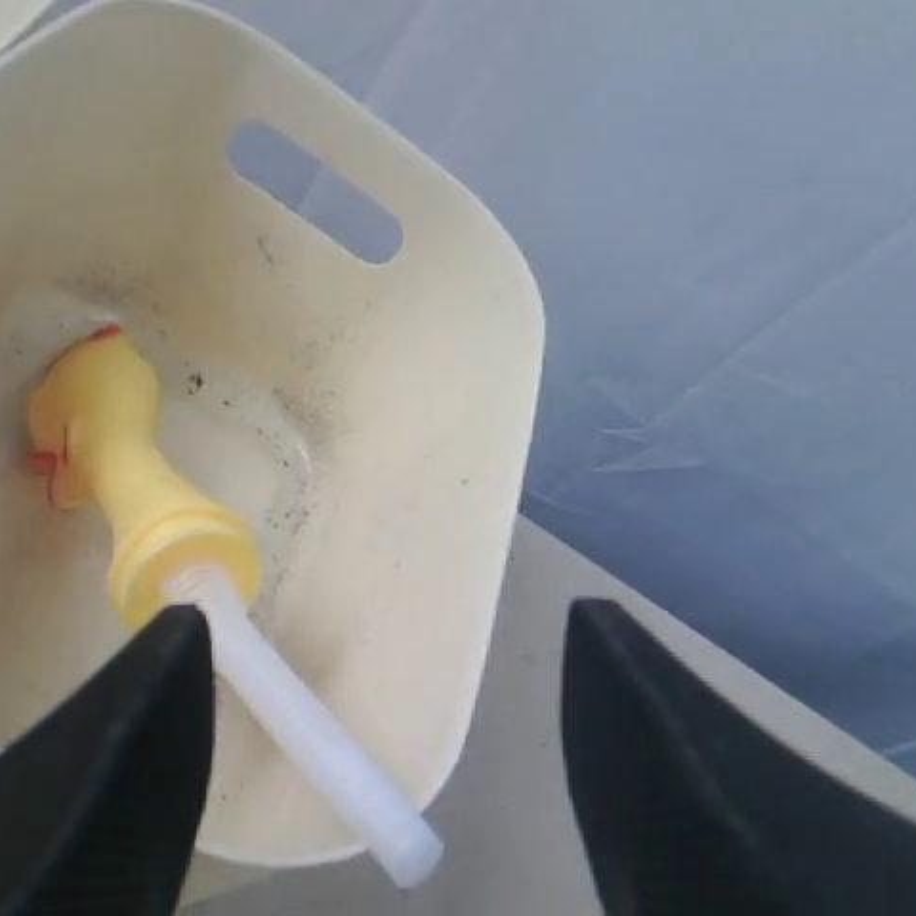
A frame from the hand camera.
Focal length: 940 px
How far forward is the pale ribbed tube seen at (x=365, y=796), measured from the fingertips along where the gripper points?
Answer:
5.2 cm
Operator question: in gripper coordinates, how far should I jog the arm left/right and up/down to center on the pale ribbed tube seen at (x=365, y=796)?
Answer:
left by 0.4 cm; down by 6.8 cm
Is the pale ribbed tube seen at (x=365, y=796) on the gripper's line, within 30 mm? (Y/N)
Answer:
N
